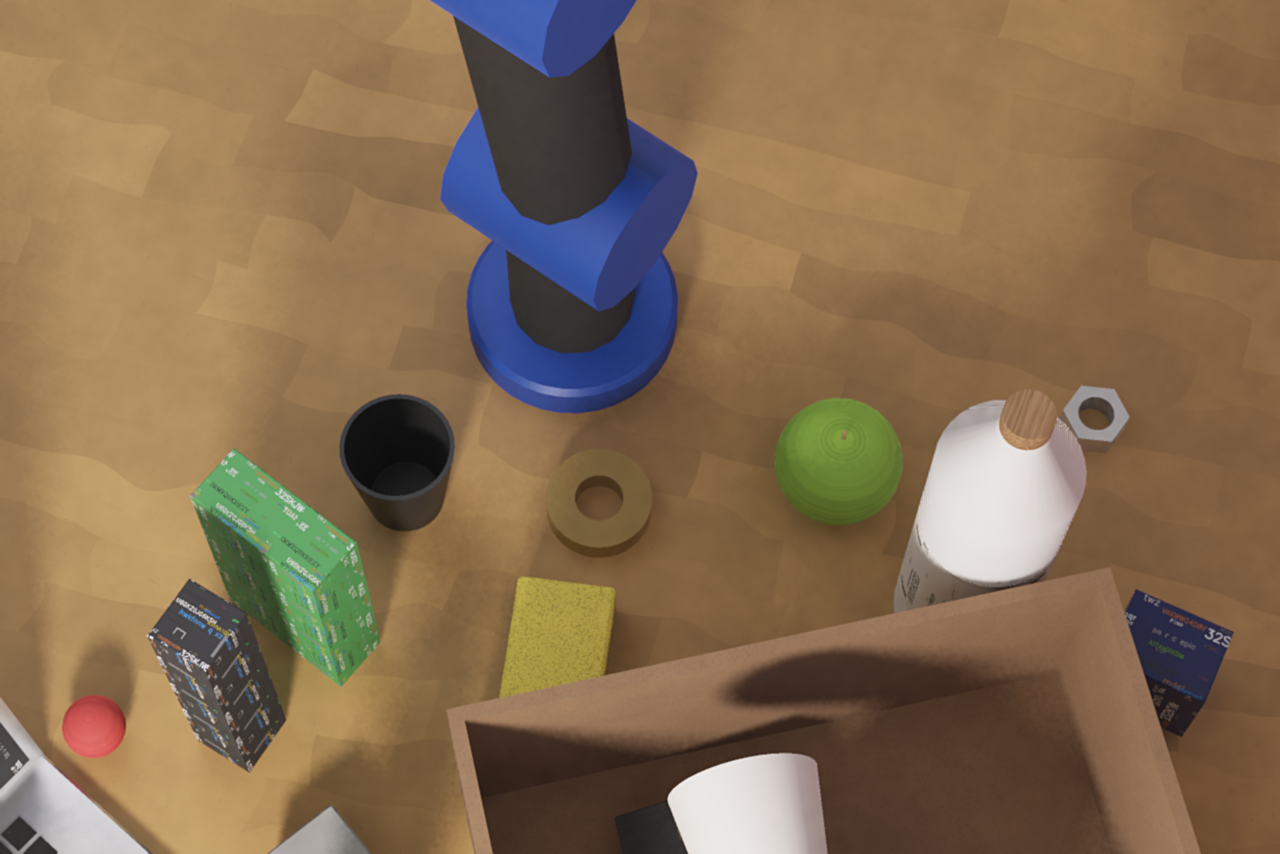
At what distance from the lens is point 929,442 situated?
1.795 m

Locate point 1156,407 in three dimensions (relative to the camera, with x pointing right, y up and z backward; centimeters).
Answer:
(35.0, 1.3, -180.7)

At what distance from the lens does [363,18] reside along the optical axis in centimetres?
192.1

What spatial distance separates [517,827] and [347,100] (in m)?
0.544

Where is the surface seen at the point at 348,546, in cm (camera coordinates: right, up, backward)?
(-17.1, -7.0, -156.4)

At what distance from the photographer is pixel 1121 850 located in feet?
5.423

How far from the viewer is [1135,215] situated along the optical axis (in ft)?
6.119

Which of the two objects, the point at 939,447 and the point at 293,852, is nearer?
the point at 939,447

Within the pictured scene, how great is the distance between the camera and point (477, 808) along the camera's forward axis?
1516mm

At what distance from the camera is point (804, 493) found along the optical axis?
171.9 centimetres

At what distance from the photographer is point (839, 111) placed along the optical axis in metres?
1.896

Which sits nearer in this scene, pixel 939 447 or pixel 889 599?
pixel 939 447

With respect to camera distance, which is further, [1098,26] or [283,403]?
[1098,26]

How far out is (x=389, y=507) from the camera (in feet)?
5.588

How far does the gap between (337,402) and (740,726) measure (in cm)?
35.9

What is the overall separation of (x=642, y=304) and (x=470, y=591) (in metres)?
0.226

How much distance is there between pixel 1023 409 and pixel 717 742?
0.353 metres
